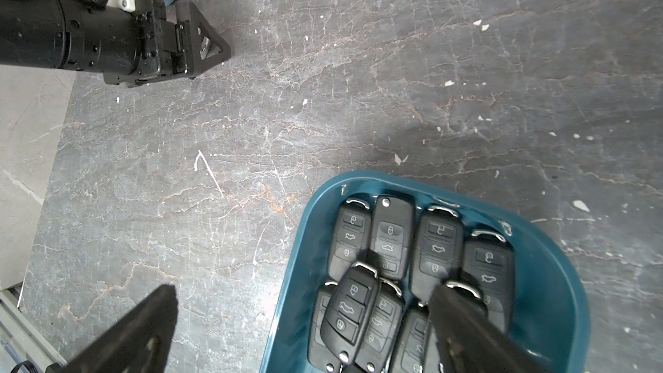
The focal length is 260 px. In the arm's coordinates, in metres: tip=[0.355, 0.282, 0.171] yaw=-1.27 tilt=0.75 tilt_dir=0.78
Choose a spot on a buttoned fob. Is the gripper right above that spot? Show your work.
Buttoned fob: at (322, 358)
Spot straight below the gripper: (374, 243)
Gap right in the picture ≈ -0.049 m
Gap up in the picture ≈ -0.093 m
Picture right, in the arm's axes = (cos(yaw), sin(yaw)) = (cos(-1.27), sin(-1.27)) = (0.296, -0.955)
Picture up, in the arm's axes = (-sin(yaw), cos(yaw)) = (0.955, 0.296)
Move = gap right × picture right + gap up × picture up = -0.049 × (0.296, -0.955) + (-0.093) × (0.955, 0.296) = (-0.103, 0.019) m
Goal = tip + move = (0.355, 0.282) + (-0.103, 0.019) = (0.252, 0.301) m
Length of the move = √((-0.103)² + 0.019²) = 0.105 m
Lined up (within 0.02 m)? 0.105 ≥ 0.02, so no
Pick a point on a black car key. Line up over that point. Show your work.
Black car key: at (439, 240)
Spot straight below the gripper: (374, 243)
Gap right in the picture ≈ 0.050 m
Gap up in the picture ≈ 0.005 m
Picture right, in the arm's axes = (cos(yaw), sin(yaw)) = (cos(-1.27), sin(-1.27)) = (0.296, -0.955)
Picture up, in the arm's axes = (-sin(yaw), cos(yaw)) = (0.955, 0.296)
Move = gap right × picture right + gap up × picture up = 0.050 × (0.296, -0.955) + 0.005 × (0.955, 0.296) = (0.020, -0.046) m
Goal = tip + move = (0.355, 0.282) + (0.020, -0.046) = (0.375, 0.236) m
Length of the move = √(0.020² + (-0.046)²) = 0.050 m
Lined up before moving (within 0.02 m)? 0.050 ≥ 0.02, so no
